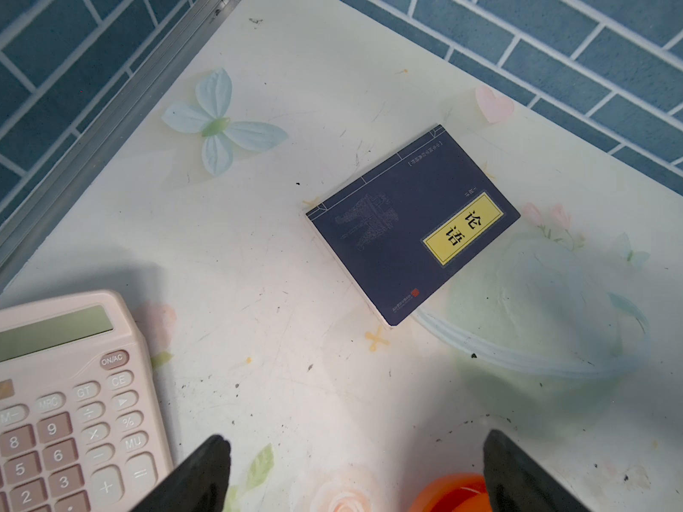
Am I right that the surface at [340, 331] is closer to the camera than the surface at [377, 80], or not?
A: Yes
B: No
A
Which one is closer up, the surface at [468, 123] or the surface at [268, 380]?
A: the surface at [468, 123]
B: the surface at [268, 380]
B
Measure how far the surface at [162, 368] and the surface at [340, 331] are from each other.
A: 14.4 cm
B: 8.0 cm
C: 47.5 cm
D: 26.2 cm
A
Distance of the surface at [86, 444] from the lens?
A: 19.7 cm
B: 80.5 cm
C: 39.9 cm
A
So how far away from us is the surface at [162, 368] in this picture?
A: 23.2 cm
B: 13.7 cm
A
Determine the distance from the surface at [468, 123] to the surface at [268, 380].
A: 139.7 cm
B: 53.9 cm
C: 86.7 cm
D: 33.5 cm
D
How far off is the surface at [362, 75] from whoever took this picture?
A: 33.8 cm
B: 55.4 cm
A
